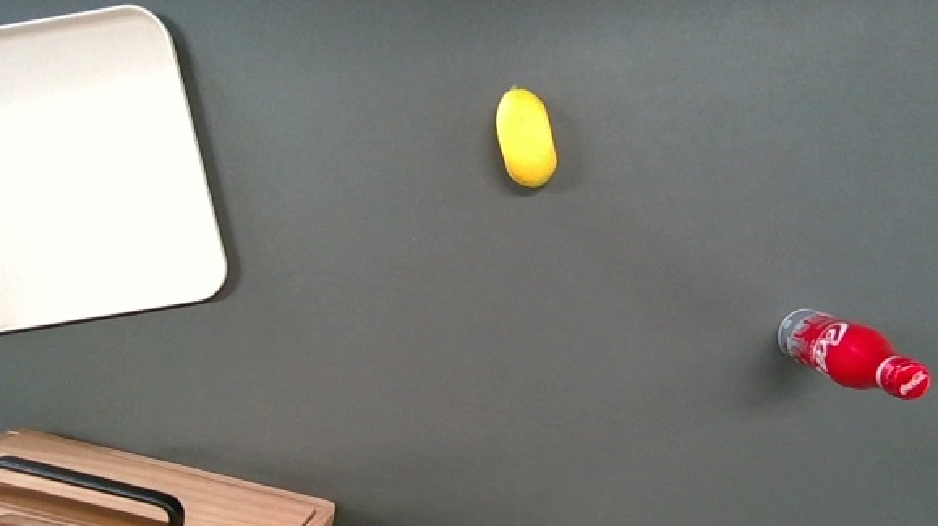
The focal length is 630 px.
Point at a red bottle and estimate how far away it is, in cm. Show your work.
Position in the image: (851, 353)
Edges: (844, 385), (864, 326)
Span in pixels = √((864 − 844)² + (385 − 326)²) = 62 px
True span ≈ 4.9 cm
Distance = focal length × true span ÷ span in pixels = 630 × 4.9 ÷ 62 = 49.8 cm
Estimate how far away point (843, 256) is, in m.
0.59
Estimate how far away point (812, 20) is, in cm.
55.4
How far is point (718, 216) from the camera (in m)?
0.58
